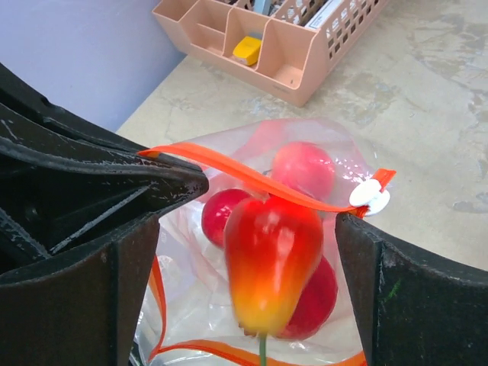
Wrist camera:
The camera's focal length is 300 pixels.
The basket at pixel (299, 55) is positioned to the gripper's right.
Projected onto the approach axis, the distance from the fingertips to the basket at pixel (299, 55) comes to 35.8 cm.
